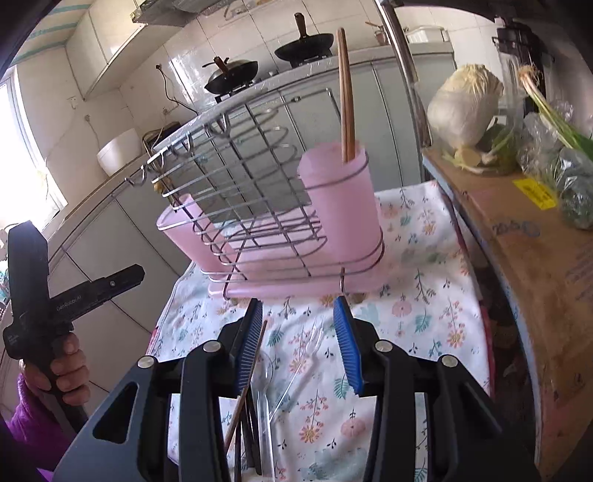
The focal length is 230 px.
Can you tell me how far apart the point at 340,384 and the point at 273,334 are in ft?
0.353

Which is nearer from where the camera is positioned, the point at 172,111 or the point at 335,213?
the point at 335,213

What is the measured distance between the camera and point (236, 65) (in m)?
0.851

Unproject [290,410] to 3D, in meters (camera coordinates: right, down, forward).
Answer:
(-0.007, 0.174, 0.193)

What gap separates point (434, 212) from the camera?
0.963 feet

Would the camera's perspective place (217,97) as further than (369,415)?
Yes

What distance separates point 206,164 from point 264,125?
0.367 m

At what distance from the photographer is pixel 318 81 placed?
0.738m

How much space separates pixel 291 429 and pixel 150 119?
2.101m

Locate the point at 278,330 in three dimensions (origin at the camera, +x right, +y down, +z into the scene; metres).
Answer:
(-0.023, 0.108, 0.274)

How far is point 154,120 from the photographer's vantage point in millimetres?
1402

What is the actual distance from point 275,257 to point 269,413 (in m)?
0.204

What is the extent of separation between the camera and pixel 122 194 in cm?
83.4

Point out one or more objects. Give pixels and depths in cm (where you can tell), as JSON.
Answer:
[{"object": "clear fork", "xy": [311, 342]}, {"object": "clear plastic spoon", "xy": [265, 375]}, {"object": "cardboard box", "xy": [537, 259]}, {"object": "cabbage", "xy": [467, 108], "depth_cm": 23.7}]

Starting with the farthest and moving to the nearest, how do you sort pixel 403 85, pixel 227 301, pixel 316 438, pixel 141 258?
1. pixel 141 258
2. pixel 403 85
3. pixel 227 301
4. pixel 316 438

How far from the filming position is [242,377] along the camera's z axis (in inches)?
2.89

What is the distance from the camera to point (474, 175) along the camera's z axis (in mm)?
292

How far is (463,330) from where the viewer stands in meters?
0.172
